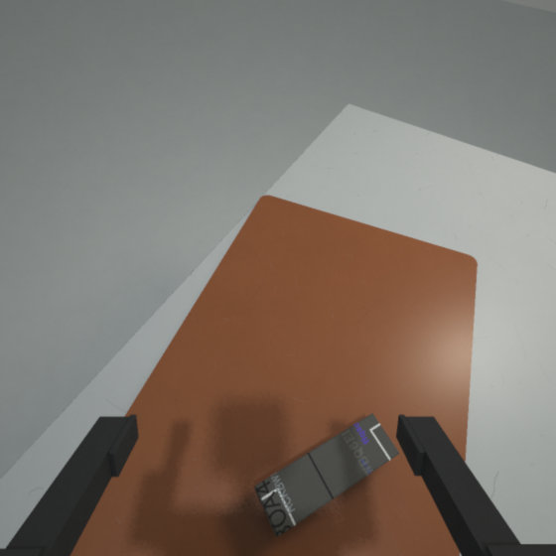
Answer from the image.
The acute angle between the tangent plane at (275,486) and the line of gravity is 90 degrees.
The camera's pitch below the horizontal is 54 degrees.
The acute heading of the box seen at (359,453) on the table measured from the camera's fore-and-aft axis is 57 degrees.
